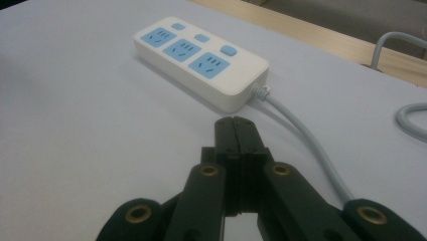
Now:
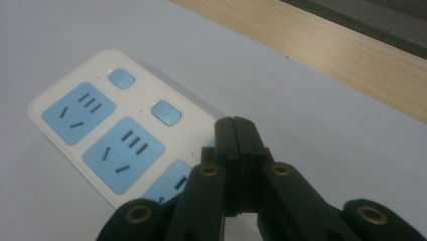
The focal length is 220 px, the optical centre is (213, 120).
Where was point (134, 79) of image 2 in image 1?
[185, 27]
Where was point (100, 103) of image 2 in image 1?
[168, 34]
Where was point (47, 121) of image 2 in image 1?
[143, 39]
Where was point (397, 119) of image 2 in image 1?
[326, 56]
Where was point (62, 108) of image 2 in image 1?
[150, 36]
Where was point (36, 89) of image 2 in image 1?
[126, 40]
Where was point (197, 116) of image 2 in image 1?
[217, 39]
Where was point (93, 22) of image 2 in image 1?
[154, 13]
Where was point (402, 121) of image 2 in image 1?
[329, 56]
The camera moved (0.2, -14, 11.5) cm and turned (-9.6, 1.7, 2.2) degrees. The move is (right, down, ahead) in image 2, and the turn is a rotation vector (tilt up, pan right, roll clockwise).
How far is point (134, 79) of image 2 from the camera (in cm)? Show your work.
In image 1: (185, 27)
Lens distortion: small
Corrected for the turn = (185, 27) rotated by (9.6, -1.7, -2.2) degrees = (171, -19)
Disparity in y = -19 - 79 = -98 px
Pixels from centre = -19 - 120 = -139 px
Depth = (focal length × move down - pixels from centre × move ahead) / disparity = (220 × (-14) - (-139) × 11.5) / (-98) = (-3080 - (-1598.5)) / (-98) = -1481.5 / (-98) = 15.1 cm
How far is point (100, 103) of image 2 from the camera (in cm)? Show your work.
In image 1: (168, 34)
Lens distortion: small
Corrected for the turn = (168, 34) rotated by (9.6, -1.7, -2.2) degrees = (153, -11)
Disparity in y = -11 - 103 = -114 px
Pixels from centre = -11 - 120 = -131 px
Depth = (focal length × move down - pixels from centre × move ahead) / disparity = (220 × (-14) - (-131) × 11.5) / (-114) = (-3080 - (-1506.5)) / (-114) = -1573.5 / (-114) = 13.8 cm
